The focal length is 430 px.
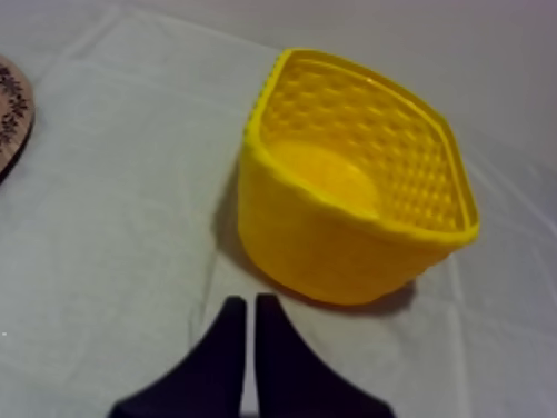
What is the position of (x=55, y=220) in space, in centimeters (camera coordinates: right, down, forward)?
(-17.0, 0.9, 29.7)

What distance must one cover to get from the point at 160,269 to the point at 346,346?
148 mm

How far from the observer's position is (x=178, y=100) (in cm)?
45.0

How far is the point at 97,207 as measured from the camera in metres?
0.32

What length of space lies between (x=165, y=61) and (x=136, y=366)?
1.244 feet

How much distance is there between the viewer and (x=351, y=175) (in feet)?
1.48

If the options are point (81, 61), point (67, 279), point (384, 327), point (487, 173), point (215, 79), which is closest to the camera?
point (67, 279)

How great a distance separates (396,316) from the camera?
1.128 ft

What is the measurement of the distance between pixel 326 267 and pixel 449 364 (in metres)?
0.15

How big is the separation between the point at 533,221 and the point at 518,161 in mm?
160

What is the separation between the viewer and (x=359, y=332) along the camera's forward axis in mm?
321

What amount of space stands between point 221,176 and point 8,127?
204 millimetres

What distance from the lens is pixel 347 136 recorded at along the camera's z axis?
44.6 centimetres

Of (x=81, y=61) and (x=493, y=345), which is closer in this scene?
(x=493, y=345)

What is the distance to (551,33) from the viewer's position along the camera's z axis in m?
0.54

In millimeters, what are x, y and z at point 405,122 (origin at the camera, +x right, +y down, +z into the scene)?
(127, -87, 416)

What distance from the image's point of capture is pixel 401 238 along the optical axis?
24.9 centimetres

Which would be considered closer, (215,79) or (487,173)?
(215,79)

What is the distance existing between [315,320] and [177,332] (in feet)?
0.34

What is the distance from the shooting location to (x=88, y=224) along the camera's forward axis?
30.7 cm

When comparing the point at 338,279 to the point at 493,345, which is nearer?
the point at 338,279

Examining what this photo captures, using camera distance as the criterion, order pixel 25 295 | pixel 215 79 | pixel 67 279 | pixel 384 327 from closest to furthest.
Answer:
pixel 25 295
pixel 67 279
pixel 384 327
pixel 215 79

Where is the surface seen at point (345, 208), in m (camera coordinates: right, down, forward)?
(0.037, 0.000, 0.241)
